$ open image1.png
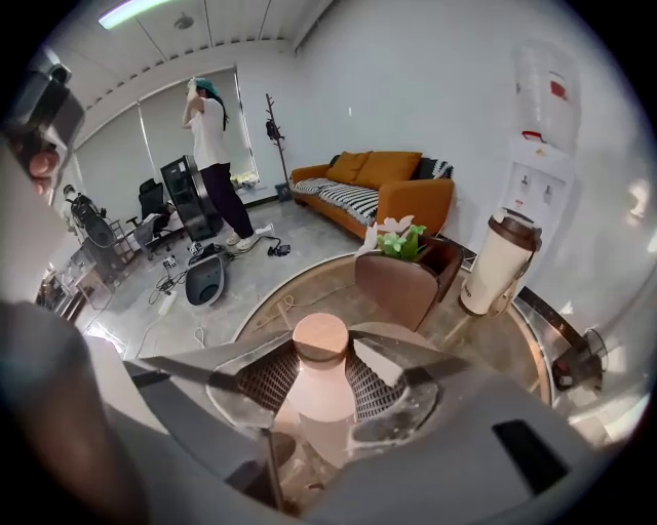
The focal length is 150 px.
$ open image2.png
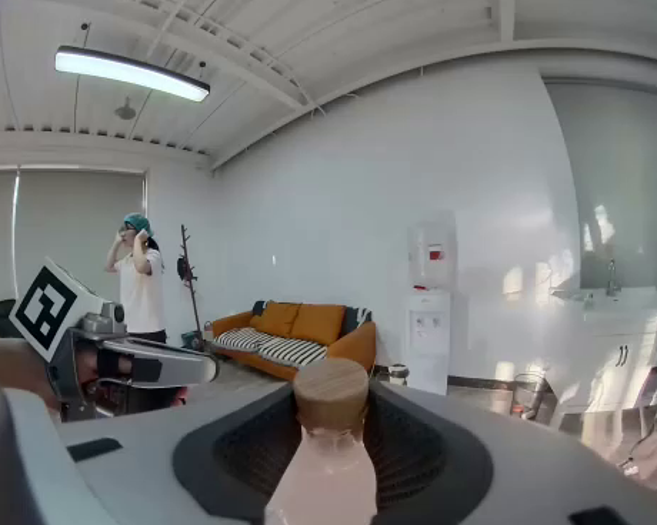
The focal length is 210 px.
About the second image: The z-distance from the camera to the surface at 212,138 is 264.9 cm.
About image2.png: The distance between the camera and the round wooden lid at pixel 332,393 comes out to 7.9 cm.
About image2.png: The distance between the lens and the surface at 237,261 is 304.9 cm.
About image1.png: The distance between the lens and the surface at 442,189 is 82.6 cm.
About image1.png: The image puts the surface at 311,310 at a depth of 34.5 cm.
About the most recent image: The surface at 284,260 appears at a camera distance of 249.8 cm.
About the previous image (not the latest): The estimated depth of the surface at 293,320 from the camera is 32.5 cm.
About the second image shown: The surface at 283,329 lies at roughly 211.8 cm from the camera.
